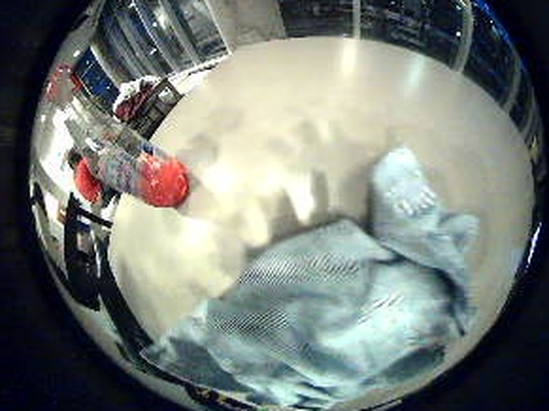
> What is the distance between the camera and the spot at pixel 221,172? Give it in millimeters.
About 193 mm.
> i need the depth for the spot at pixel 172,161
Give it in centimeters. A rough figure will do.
Its depth is about 18 cm.
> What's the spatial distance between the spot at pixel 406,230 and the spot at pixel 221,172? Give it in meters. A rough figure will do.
My estimate is 0.21 m.
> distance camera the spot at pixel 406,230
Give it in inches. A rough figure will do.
It's 3 in away.
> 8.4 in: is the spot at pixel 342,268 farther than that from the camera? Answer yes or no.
No.
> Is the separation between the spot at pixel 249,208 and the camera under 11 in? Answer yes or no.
Yes.
